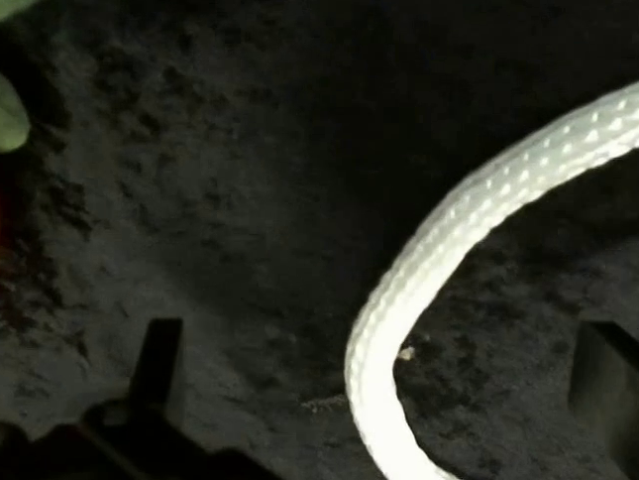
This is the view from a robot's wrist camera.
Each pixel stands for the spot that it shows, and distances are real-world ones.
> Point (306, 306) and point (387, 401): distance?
That's roughly 3.5 centimeters.
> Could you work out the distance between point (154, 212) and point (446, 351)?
They're about 9.1 centimeters apart.
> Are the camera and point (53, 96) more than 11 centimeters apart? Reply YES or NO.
YES.
